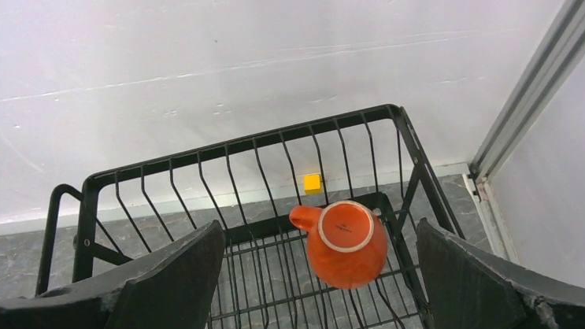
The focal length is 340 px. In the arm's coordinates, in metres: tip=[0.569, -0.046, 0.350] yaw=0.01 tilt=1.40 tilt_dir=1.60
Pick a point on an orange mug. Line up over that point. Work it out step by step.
Orange mug: pixel (346, 242)
Where the gripper would land: (339, 326)
Error right in the picture ≈ 0.011 m
Error up in the picture ≈ 0.025 m
Picture right, in the arm's axes = (cos(yaw), sin(yaw)) = (cos(0.01), sin(0.01)) = (1.000, 0.010)
Picture up, in the arm's axes = (-sin(yaw), cos(yaw)) = (-0.010, 1.000)
Move = error right × picture right + error up × picture up = 0.011 × (1.000, 0.010) + 0.025 × (-0.010, 1.000) = (0.011, 0.025) m
New position = tip + move = (0.569, -0.046) + (0.011, 0.025) = (0.580, -0.021) m
Distance to move = √(0.011² + 0.025²) = 0.027 m
Lined up before the move (within 0.02 m)? 0.027 ≥ 0.02, so no
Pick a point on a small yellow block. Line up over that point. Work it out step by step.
Small yellow block: pixel (311, 179)
Where the gripper would land: (339, 326)
Error right in the picture ≈ -0.040 m
Error up in the picture ≈ 0.218 m
Picture right, in the arm's axes = (cos(yaw), sin(yaw)) = (cos(0.01), sin(0.01)) = (1.000, 0.010)
Picture up, in the arm's axes = (-sin(yaw), cos(yaw)) = (-0.010, 1.000)
Move = error right × picture right + error up × picture up = -0.040 × (1.000, 0.010) + 0.218 × (-0.010, 1.000) = (-0.042, 0.218) m
New position = tip + move = (0.569, -0.046) + (-0.042, 0.218) = (0.527, 0.172) m
Distance to move = √((-0.042)² + 0.218²) = 0.222 m
Lined up before the move (within 0.02 m)? 0.222 ≥ 0.02, so no
